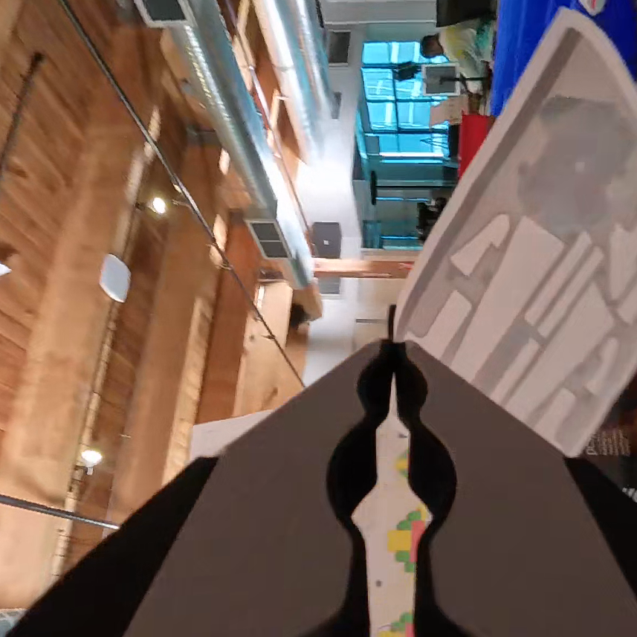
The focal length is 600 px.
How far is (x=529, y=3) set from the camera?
25.83 inches

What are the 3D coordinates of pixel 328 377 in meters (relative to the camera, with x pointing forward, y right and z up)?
(0.118, 0.003, -0.013)

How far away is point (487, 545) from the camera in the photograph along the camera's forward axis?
0.075 m

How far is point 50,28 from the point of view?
429.2 cm

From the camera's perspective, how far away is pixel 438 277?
17.0 cm

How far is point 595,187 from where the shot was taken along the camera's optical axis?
154 mm

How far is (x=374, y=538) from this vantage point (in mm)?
527

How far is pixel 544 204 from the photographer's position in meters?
0.158

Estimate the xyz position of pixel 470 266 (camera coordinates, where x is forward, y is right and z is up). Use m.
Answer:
(0.167, 0.044, 0.013)

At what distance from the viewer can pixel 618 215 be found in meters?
0.154

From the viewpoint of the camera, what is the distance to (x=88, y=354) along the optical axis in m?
3.870
